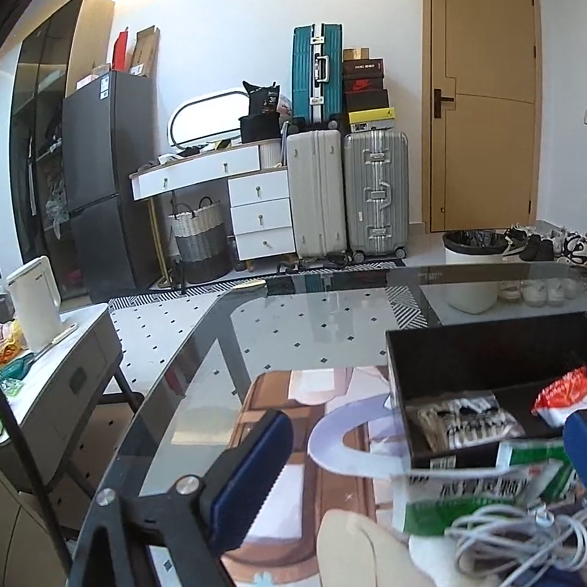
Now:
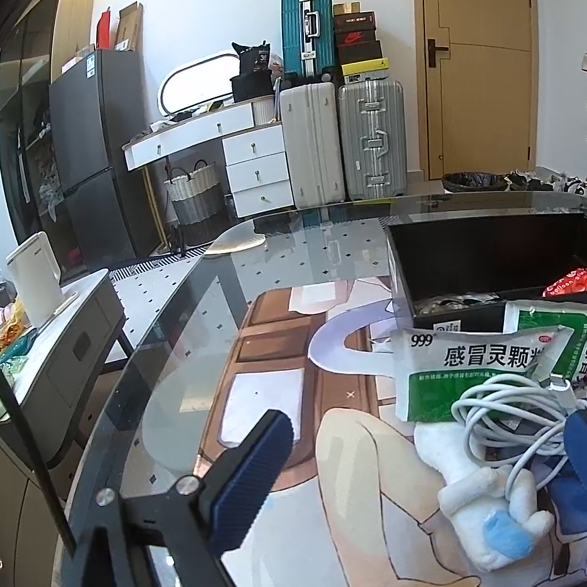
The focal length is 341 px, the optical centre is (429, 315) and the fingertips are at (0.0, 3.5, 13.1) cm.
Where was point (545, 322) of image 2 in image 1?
[536, 457]
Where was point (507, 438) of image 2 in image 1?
[496, 551]
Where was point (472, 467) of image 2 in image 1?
[461, 580]
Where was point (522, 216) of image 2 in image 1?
[519, 319]
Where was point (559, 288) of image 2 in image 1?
[554, 392]
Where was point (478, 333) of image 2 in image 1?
[472, 470]
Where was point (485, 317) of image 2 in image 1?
[479, 452]
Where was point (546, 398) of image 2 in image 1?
[533, 527]
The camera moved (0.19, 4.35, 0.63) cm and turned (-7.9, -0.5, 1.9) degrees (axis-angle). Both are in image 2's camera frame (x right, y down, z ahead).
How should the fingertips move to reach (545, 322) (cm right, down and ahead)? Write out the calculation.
Match in image 1: (536, 457)
Lens distortion: too large to triangulate
Estimated depth ≈ 15.4 cm
Right of the camera ≈ 5.5 cm
Down from the camera ≈ 0.3 cm
Offset = (right, down, depth) − fingertips = (5.5, 0.3, 15.4) − (0.0, 3.5, 13.1) = (5.5, -3.2, 2.3) cm
Between the fingers? no
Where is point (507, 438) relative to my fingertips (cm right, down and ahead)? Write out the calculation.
Match in image 1: (496, 551)
Lens distortion: too large to triangulate
Estimated depth ≈ 15.1 cm
Right of the camera ≈ 3.7 cm
Down from the camera ≈ 5.8 cm
Offset = (right, down, depth) − fingertips = (3.7, 5.8, 15.1) − (0.0, 3.5, 13.1) = (3.7, 2.3, 2.0) cm
Between the fingers? no
